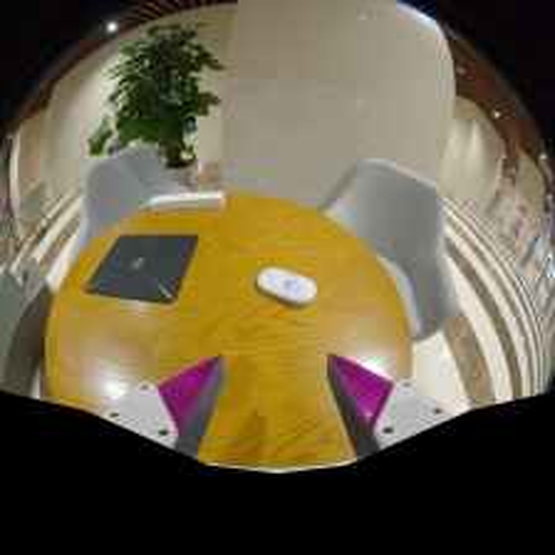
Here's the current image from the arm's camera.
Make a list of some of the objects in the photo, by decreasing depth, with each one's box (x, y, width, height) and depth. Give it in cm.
1. gray chair: [325, 159, 133, 183], 93.7 cm
2. gray chair: [69, 144, 119, 121], 84.8 cm
3. white power strip: [146, 191, 79, 20], 56.7 cm
4. black mouse pad: [87, 235, 111, 67], 39.4 cm
5. white oval device: [258, 268, 59, 37], 36.1 cm

